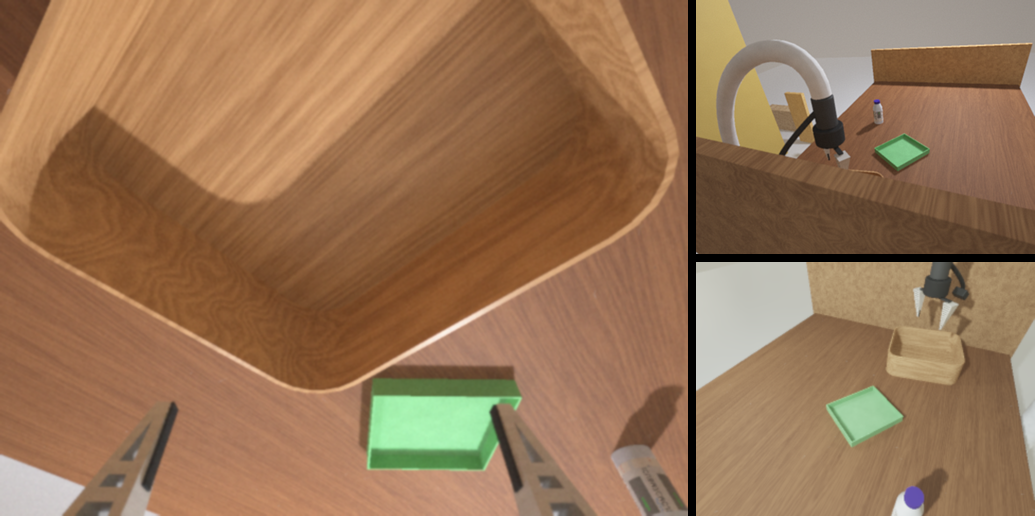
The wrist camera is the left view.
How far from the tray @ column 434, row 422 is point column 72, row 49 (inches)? 17.8 inches
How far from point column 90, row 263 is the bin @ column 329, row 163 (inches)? 5.9 inches
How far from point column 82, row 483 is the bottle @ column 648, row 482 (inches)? 30.0 inches
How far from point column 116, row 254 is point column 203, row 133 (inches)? 3.5 inches
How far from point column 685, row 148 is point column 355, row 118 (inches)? 8.3 inches
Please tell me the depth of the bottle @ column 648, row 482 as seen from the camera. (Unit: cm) 43.6 centimeters
